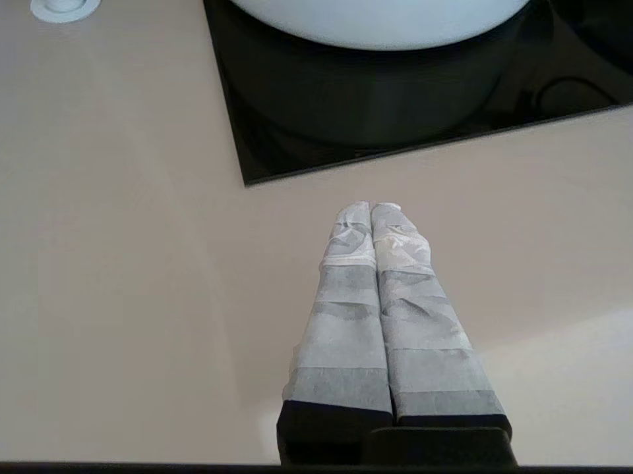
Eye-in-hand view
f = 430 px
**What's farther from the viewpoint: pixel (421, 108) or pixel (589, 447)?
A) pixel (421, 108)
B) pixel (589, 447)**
A

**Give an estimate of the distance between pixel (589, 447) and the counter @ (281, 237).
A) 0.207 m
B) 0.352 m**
A

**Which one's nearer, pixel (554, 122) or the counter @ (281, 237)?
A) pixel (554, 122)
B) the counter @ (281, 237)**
B

